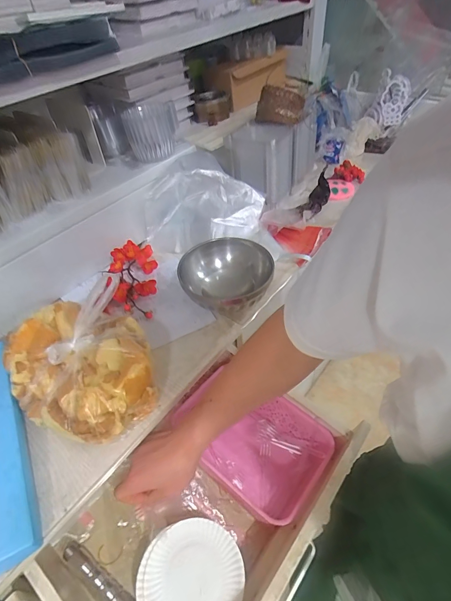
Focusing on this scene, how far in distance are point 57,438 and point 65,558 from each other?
0.630 feet

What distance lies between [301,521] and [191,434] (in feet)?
0.687

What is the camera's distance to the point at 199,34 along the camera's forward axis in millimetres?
708

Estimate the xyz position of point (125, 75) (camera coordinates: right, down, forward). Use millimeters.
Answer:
(-209, -469, 702)

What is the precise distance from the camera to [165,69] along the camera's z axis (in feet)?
2.532

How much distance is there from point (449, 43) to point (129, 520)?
1.329 metres

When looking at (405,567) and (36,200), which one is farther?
(36,200)

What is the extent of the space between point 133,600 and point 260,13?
119.8cm

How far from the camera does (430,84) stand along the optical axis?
0.917m

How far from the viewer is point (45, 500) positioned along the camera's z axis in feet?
1.423

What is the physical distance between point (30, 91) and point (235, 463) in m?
0.703

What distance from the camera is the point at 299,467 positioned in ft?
1.939

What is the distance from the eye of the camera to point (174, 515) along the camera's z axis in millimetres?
557

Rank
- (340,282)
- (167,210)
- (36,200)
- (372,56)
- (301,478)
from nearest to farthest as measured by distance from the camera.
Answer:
(340,282)
(301,478)
(36,200)
(167,210)
(372,56)

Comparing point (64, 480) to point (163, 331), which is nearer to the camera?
point (64, 480)

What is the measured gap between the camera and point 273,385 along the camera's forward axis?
1.450 feet

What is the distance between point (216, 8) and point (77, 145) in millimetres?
465

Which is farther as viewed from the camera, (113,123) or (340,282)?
(113,123)

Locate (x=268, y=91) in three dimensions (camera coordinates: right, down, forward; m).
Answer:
(0.097, -0.466, 0.752)

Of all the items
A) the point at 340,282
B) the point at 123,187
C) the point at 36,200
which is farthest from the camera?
the point at 123,187

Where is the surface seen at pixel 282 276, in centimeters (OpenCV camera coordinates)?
(11.9, -5.0, 69.7)

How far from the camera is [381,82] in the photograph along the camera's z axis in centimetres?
96.7

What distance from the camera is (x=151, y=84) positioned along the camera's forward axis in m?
0.754
